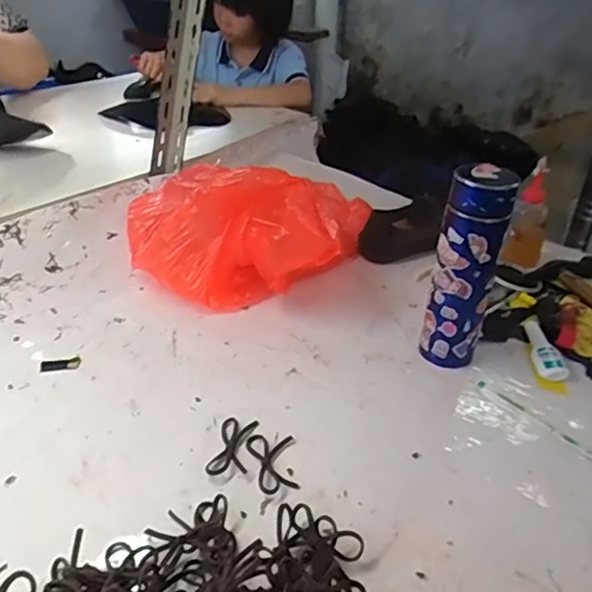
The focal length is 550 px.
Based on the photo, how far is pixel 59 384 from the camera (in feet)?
1.90

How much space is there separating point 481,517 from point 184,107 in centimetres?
65.7

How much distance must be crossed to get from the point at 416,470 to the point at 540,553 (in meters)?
0.12

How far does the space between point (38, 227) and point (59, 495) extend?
0.38 metres

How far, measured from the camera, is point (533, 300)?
0.73 meters

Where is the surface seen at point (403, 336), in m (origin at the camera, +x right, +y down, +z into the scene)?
(0.132, 0.050, 0.670)

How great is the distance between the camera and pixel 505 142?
2.38 metres

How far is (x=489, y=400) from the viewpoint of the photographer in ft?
1.90

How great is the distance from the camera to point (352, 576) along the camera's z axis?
1.371ft

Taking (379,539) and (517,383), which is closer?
(379,539)

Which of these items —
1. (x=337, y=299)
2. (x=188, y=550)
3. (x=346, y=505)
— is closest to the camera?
(x=188, y=550)

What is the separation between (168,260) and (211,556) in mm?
376

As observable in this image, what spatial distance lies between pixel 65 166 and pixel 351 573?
70.4 cm

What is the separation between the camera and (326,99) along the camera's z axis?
108.29 inches

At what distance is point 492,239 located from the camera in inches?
21.33

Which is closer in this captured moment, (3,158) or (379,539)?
(379,539)

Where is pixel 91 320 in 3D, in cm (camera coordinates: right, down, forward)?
(-25.2, 3.0, 67.4)

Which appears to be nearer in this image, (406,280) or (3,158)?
(406,280)

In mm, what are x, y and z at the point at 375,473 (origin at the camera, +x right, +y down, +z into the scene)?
(73, 163, 501)

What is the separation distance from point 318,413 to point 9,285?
0.41 meters

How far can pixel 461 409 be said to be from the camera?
22.22 inches

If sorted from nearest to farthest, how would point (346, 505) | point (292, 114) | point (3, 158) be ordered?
point (346, 505)
point (3, 158)
point (292, 114)

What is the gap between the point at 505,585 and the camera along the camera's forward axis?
419mm
